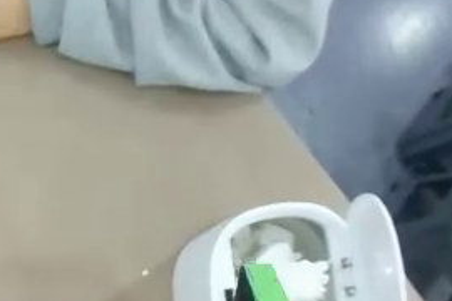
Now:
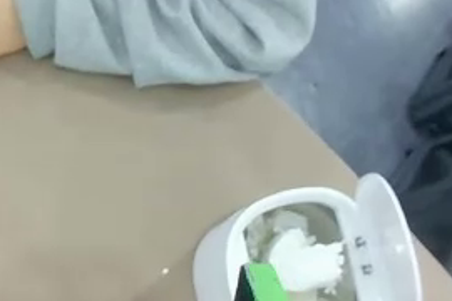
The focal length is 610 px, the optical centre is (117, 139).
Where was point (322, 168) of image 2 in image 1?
[314, 186]
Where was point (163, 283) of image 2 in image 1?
[142, 285]
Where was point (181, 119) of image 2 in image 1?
[179, 123]
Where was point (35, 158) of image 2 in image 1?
[29, 144]
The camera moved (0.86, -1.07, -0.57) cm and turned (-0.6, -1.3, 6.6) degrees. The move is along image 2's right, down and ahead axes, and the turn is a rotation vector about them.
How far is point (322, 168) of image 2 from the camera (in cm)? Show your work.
In image 1: (314, 186)
Lens distortion: too large to triangulate
Depth by eye ≈ 62.6 cm
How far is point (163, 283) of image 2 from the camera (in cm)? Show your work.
In image 1: (142, 285)
Lens distortion: small
Without the rotation = (142, 285) rotated by (0.6, 1.3, -6.6) degrees = (172, 274)
Shift in x = 172 − 163 = 9 px, too small to triangulate
Depth by eye ≈ 57.9 cm
